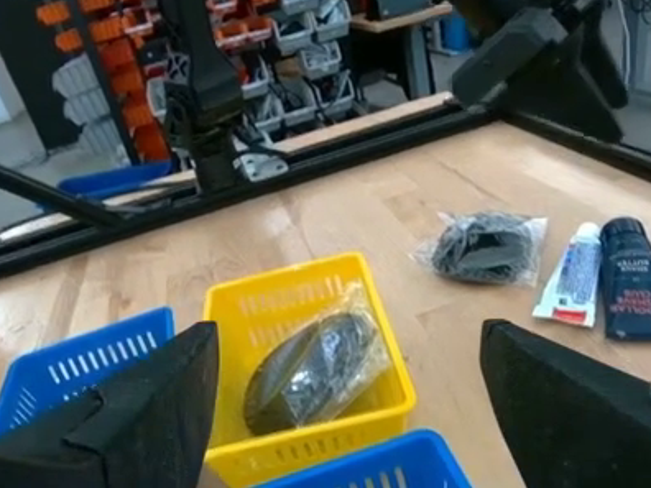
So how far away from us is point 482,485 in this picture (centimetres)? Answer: 27 cm
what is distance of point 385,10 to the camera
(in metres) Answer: 2.18 m
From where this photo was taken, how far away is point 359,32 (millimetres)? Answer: 2491 mm
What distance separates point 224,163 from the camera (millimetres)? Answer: 633 mm
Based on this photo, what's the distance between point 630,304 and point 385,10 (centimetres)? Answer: 208 cm
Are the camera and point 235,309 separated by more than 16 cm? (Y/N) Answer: Y
